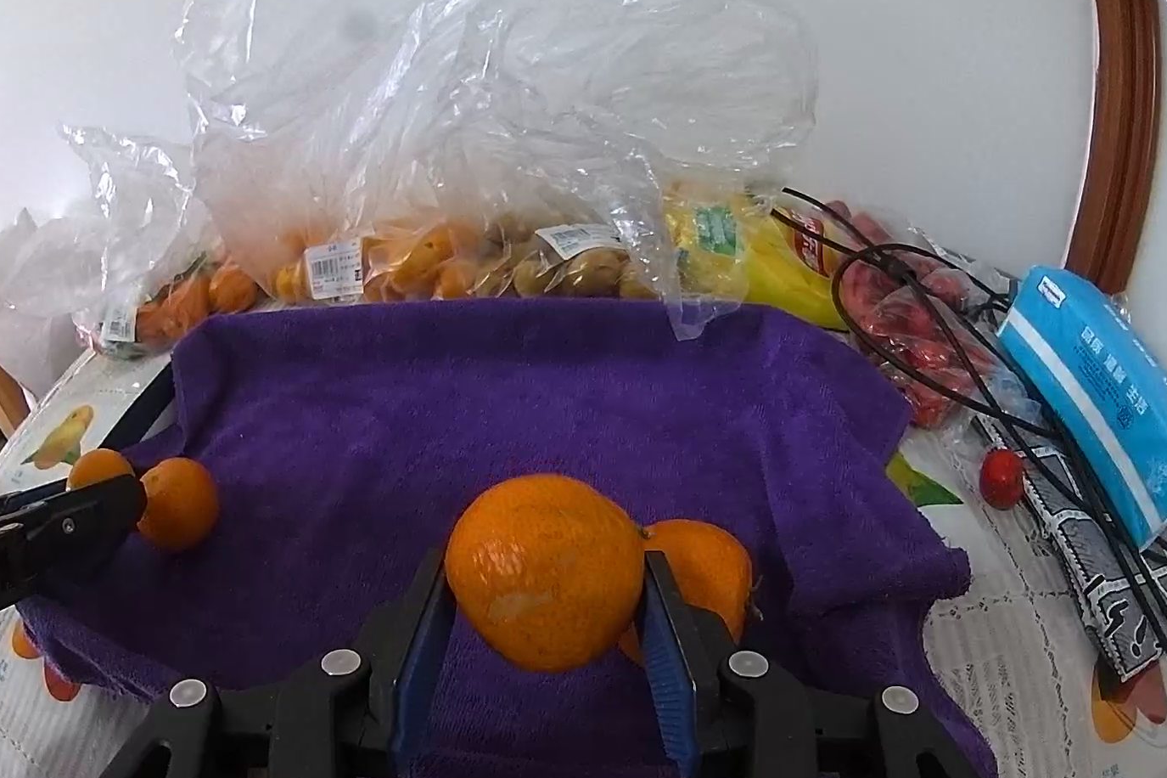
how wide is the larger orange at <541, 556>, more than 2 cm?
yes
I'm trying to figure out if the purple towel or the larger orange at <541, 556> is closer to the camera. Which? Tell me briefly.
Closer: the larger orange
